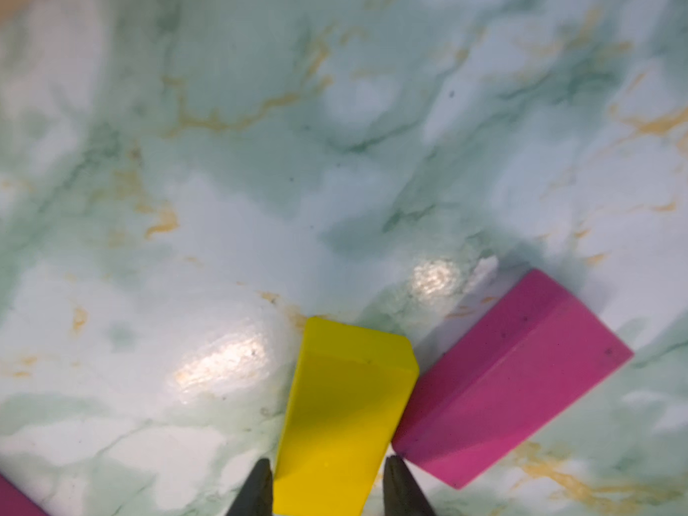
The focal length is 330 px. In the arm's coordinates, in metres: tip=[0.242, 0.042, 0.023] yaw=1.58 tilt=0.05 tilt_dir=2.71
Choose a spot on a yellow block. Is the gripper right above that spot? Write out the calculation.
Yellow block: pixel (355, 377)
Spot straight below the gripper: (320, 470)
Offset right in the picture ≈ 0.008 m
Offset up in the picture ≈ 0.031 m
Picture right, in the arm's axes = (cos(yaw), sin(yaw)) = (cos(1.58), sin(1.58)) = (-0.009, 1.000)
Picture up, in the arm's axes = (-sin(yaw), cos(yaw)) = (-1.000, -0.009)
Move = offset right * picture right + offset up * picture up = 0.008 * (-0.009, 1.000) + 0.031 * (-1.000, -0.009) = (-0.031, 0.008) m
New position = tip + move = (0.242, 0.042) + (-0.031, 0.008) = (0.211, 0.050) m
Distance to move = sqrt((-0.031)^2 + 0.008^2) = 0.032 m
Lined up (within 0.02 m)? 0.032 >= 0.02, so no
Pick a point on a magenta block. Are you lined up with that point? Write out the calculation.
Magenta block: pixel (538, 352)
Spot straight below the gripper: (320, 470)
Offset right in the picture ≈ 0.053 m
Offset up in the picture ≈ 0.038 m
Picture right, in the arm's axes = (cos(yaw), sin(yaw)) = (cos(1.58), sin(1.58)) = (-0.009, 1.000)
Picture up, in the arm's axes = (-sin(yaw), cos(yaw)) = (-1.000, -0.009)
Move = offset right * picture right + offset up * picture up = 0.053 * (-0.009, 1.000) + 0.038 * (-1.000, -0.009) = (-0.038, 0.053) m
New position = tip + move = (0.242, 0.042) + (-0.038, 0.053) = (0.204, 0.095) m
Distance to move = sqrt((-0.038)^2 + 0.053^2) = 0.065 m
Lined up (within 0.02 m)? 0.065 >= 0.02, so no
